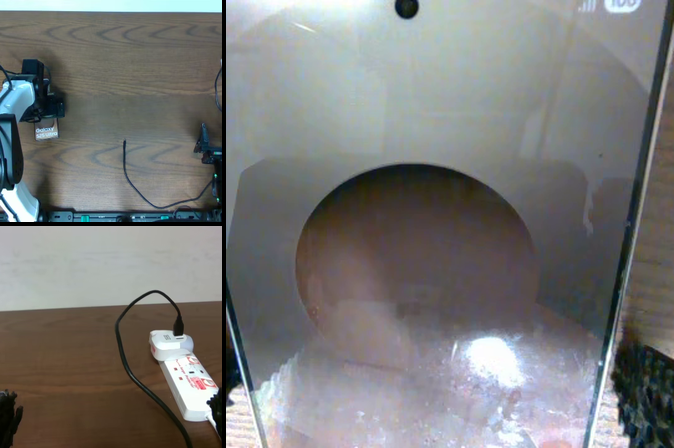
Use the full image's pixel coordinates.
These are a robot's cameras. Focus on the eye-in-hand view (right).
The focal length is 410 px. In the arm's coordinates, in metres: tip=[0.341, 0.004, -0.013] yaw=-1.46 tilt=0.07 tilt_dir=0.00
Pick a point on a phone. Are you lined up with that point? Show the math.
Phone: at (424, 148)
Where the gripper would land: (423, 367)
Error right in the image ~ 0.000 m
Error up in the image ~ 0.053 m
Image right, in the arm's axes = (cos(yaw), sin(yaw)) = (cos(-1.46), sin(-1.46)) = (0.111, -0.994)
Image up, in the arm's axes = (-sin(yaw), cos(yaw)) = (0.994, 0.111)
Move = error right * image right + error up * image up = 0.000 * (0.111, -0.994) + 0.053 * (0.994, 0.111) = (0.053, 0.006) m
Goal = tip + move = (0.341, 0.004) + (0.053, 0.006) = (0.394, 0.010) m
Distance to move = sqrt(0.053**2 + 0.006**2) = 0.053 m
Lined up (within 0.02 m)? 0.053 >= 0.02, so no
